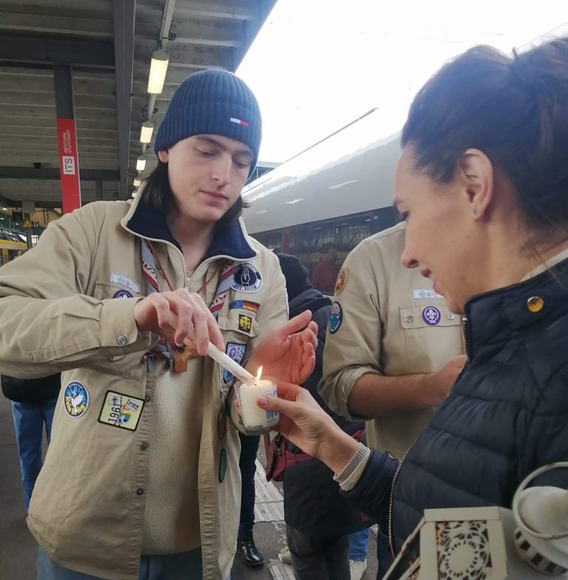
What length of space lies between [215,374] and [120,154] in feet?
38.5

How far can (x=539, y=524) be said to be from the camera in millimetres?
559

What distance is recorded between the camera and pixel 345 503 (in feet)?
6.75

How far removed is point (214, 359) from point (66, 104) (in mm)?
7632

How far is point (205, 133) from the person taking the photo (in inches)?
60.5

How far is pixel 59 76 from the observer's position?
280 inches

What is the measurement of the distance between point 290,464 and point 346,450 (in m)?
0.92

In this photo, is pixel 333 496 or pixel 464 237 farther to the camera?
pixel 333 496

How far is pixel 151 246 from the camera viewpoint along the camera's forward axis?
1.48 meters

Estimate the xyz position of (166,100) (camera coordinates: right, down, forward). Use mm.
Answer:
(-2285, -3660, 9414)

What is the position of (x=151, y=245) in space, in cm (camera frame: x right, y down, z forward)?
(-40, -14, 148)

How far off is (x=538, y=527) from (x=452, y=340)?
3.91 ft

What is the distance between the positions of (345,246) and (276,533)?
293 centimetres

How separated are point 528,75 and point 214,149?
3.23ft

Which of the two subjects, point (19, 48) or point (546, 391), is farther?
point (19, 48)

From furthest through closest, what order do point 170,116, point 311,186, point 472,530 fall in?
1. point 311,186
2. point 170,116
3. point 472,530

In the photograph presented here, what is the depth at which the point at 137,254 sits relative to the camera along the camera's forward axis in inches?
57.4

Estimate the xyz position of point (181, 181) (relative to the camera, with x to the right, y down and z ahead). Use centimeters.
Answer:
(-32, -34, 153)

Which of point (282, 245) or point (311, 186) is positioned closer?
point (311, 186)

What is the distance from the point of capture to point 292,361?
1.49 meters

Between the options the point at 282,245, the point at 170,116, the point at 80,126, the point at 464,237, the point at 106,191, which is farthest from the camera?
the point at 106,191

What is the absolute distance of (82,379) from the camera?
1345 millimetres

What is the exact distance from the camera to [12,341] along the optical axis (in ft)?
3.88
